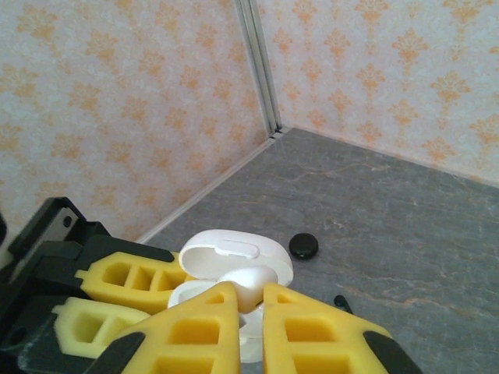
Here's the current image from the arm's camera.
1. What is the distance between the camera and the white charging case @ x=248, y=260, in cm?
11.6 cm.
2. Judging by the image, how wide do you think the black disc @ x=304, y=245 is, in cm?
4.7 cm.
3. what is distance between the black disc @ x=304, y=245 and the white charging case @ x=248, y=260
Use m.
0.407 m.
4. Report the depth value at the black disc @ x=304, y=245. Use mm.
506 mm.
